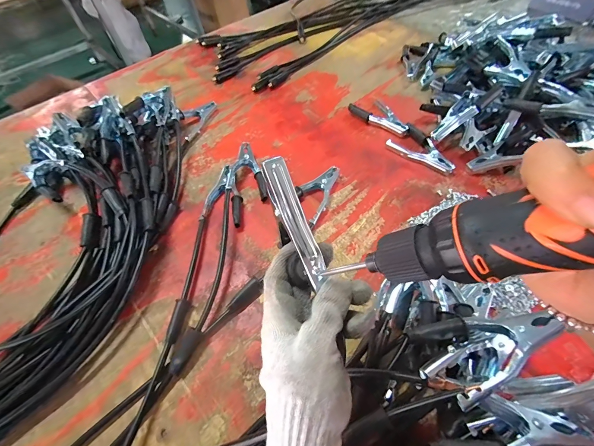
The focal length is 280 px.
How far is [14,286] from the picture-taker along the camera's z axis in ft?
1.567

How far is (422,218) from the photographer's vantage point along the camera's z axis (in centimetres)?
49.6

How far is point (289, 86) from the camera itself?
758 mm

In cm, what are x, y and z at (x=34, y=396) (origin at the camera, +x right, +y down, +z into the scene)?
(-35.4, 23.5, 38.1)

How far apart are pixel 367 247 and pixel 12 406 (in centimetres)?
54.7

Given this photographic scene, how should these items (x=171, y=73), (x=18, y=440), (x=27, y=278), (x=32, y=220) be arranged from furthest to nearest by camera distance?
1. (x=171, y=73)
2. (x=32, y=220)
3. (x=27, y=278)
4. (x=18, y=440)

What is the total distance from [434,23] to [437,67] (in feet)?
1.019

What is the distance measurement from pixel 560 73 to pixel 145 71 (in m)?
1.054

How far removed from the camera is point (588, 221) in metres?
0.093

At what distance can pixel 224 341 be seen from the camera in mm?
415

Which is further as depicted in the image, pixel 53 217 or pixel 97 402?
pixel 53 217

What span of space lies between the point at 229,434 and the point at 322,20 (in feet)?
3.948

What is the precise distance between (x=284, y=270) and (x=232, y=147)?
1.568 feet

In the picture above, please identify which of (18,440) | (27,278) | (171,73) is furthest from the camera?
(171,73)

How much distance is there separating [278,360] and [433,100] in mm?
700

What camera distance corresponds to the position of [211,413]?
0.365 meters

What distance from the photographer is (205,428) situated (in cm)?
35.5

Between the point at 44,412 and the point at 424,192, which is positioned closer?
the point at 44,412

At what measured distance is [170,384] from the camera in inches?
14.92

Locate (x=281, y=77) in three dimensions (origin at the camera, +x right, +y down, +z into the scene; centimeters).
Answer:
(-4.1, -39.2, 76.2)

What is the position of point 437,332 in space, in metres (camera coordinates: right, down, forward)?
(0.153, 0.119, 0.306)

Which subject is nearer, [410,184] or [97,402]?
[97,402]

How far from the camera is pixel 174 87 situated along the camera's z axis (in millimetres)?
770
